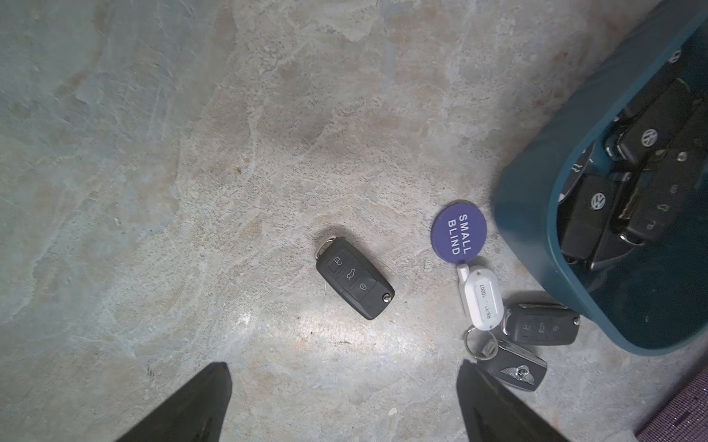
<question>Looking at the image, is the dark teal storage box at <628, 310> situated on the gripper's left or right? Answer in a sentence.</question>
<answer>For alignment with the dark teal storage box at <628, 310>, the direction of travel is right.</answer>
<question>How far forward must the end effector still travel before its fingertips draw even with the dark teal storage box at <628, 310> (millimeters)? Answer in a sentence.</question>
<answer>Looking down the gripper's axis, the fingertips are behind the dark teal storage box at <628, 310> by 85 mm.</answer>
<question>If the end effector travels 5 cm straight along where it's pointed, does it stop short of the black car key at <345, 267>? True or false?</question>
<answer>True.</answer>
